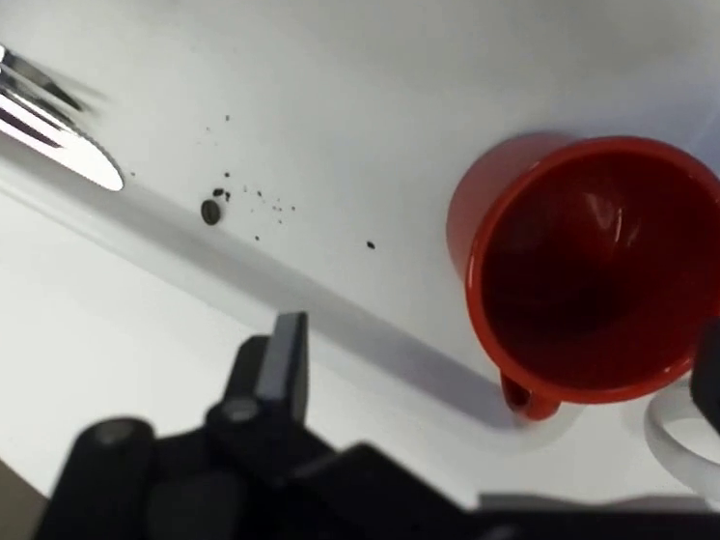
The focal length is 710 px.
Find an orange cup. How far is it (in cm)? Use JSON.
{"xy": [607, 266], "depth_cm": 30.3}
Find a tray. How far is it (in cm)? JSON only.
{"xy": [345, 49], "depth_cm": 28.4}
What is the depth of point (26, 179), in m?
0.275
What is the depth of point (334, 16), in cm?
28.1
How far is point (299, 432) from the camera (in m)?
0.110
